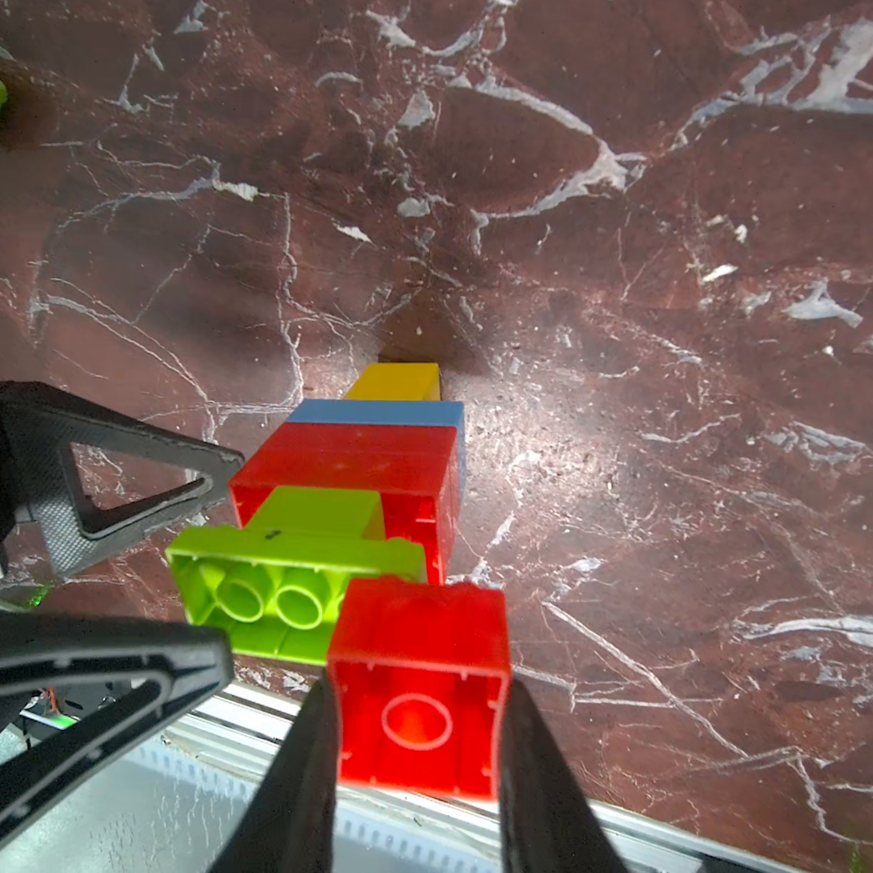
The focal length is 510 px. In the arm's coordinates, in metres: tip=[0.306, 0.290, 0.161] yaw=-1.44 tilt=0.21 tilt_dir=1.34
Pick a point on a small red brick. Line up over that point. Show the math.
Small red brick: pixel (420, 659)
Where the gripper would land: (419, 703)
Offset right in the picture ≈ 0.001 m
Offset up in the picture ≈ 0.013 m
Picture right, in the arm's axes = (cos(yaw), sin(yaw)) = (cos(-1.44), sin(-1.44)) = (0.130, -0.991)
Picture up, in the arm's axes = (-sin(yaw), cos(yaw)) = (0.991, 0.130)
Move = offset right × picture right + offset up × picture up = 0.001 × (0.130, -0.991) + 0.013 × (0.991, 0.130) = (0.013, 0.001) m
Target = tip + move = (0.306, 0.290) + (0.013, 0.001) = (0.319, 0.291) m
Distance to move = √(0.013² + 0.001²) = 0.013 m
Already lined up (within 0.02 m)? 0.013 < 0.02, so yes
